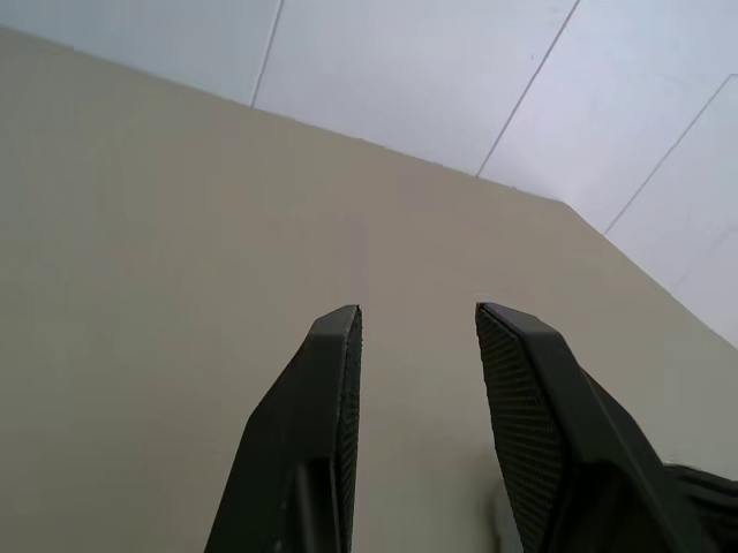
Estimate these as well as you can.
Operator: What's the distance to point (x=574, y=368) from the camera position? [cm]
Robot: 7.1 centimeters
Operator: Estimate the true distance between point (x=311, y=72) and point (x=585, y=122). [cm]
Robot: 47.3 centimeters
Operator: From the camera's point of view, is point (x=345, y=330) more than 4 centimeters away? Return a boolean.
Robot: True
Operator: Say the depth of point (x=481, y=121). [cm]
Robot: 71.4 centimeters
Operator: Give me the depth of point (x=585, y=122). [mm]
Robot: 764 millimeters
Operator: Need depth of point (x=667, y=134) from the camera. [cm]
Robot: 82.1 centimeters
